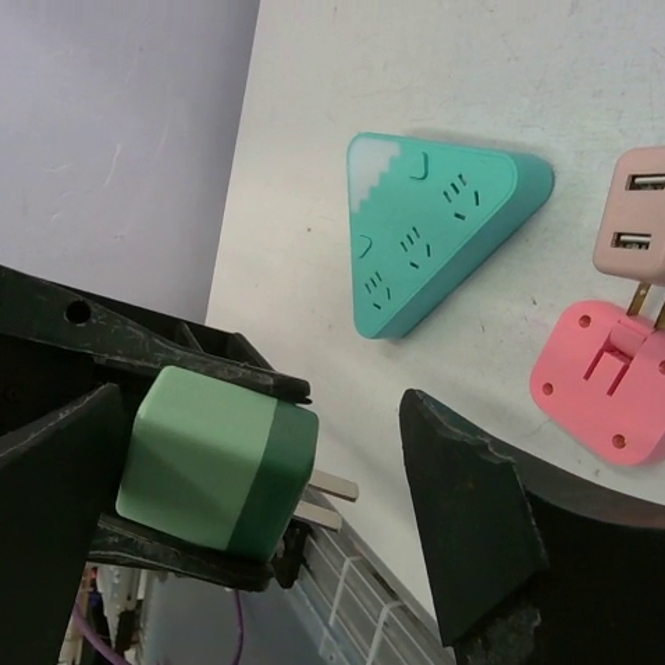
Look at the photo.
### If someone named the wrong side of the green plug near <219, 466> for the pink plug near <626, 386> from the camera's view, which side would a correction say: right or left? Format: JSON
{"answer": "right"}

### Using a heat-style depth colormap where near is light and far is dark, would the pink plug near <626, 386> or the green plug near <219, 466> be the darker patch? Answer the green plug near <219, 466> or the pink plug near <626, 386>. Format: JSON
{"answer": "the pink plug"}

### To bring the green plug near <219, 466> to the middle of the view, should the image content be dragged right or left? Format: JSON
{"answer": "right"}

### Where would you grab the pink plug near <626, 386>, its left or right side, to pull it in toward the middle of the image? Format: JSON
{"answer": "left"}

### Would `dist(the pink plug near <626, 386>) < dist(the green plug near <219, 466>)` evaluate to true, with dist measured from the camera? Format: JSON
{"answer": "no"}

